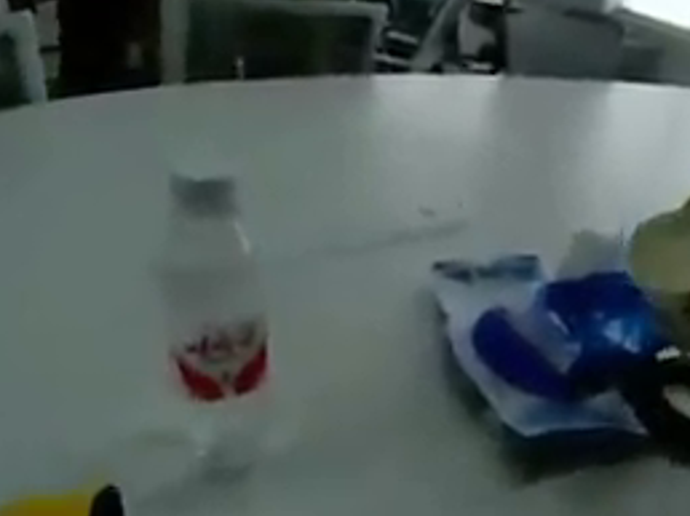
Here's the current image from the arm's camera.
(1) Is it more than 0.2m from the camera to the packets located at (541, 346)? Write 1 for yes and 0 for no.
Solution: 1
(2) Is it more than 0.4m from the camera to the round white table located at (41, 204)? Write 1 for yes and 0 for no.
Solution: 1
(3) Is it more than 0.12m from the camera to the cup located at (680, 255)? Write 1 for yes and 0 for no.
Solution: 1
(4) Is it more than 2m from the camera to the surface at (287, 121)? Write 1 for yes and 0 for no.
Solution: 0
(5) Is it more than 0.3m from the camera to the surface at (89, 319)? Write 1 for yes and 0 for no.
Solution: 1
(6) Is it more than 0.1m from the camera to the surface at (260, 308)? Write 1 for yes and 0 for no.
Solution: 1
